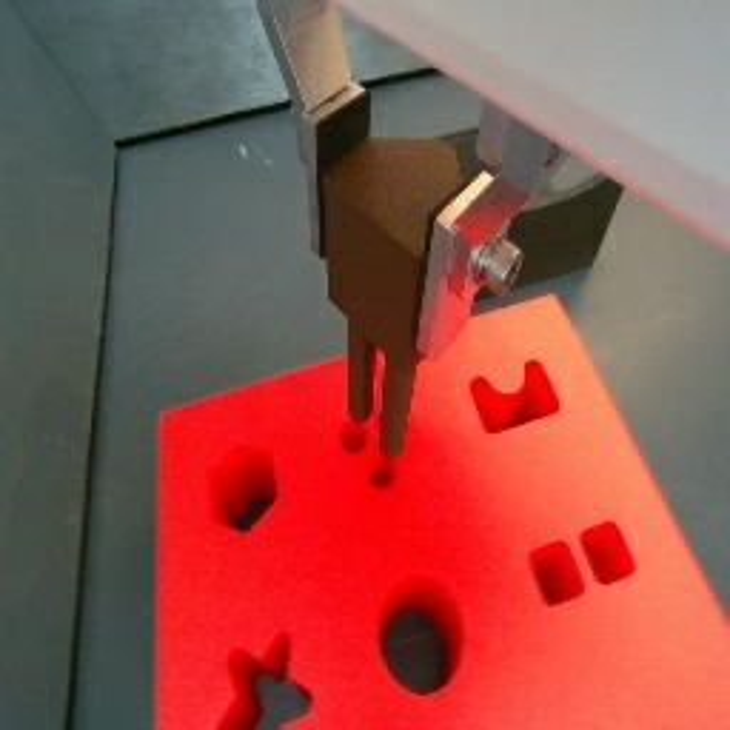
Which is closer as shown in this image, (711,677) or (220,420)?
(711,677)

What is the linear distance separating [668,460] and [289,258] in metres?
0.278

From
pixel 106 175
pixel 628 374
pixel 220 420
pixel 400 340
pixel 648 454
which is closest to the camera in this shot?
pixel 400 340

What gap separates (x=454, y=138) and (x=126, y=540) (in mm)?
316

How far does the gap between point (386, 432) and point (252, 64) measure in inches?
14.32

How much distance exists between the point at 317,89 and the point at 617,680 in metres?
0.195

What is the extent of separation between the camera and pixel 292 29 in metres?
0.116

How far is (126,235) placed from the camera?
374mm

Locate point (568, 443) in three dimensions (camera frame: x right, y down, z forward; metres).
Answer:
(0.105, 0.028, 0.219)

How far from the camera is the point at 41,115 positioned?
1.155 ft

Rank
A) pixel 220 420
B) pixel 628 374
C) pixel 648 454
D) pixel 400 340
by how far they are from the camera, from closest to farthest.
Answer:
pixel 400 340
pixel 220 420
pixel 648 454
pixel 628 374

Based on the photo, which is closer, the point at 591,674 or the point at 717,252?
the point at 591,674

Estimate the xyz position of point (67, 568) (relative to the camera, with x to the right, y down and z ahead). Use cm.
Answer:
(-15.7, 8.2, 23.9)

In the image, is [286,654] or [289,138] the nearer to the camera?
[286,654]

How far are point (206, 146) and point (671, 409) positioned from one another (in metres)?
0.414

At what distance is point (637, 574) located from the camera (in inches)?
7.49

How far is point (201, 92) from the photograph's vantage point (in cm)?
43.0

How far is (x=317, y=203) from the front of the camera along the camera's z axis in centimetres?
14.0

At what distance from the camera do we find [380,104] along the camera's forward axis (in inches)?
17.53

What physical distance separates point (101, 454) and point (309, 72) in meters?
0.243

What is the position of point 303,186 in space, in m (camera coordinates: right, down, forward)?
(-0.046, -0.120, 0.393)

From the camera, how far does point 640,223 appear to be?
1.170 ft

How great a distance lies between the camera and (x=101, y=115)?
41.8 centimetres
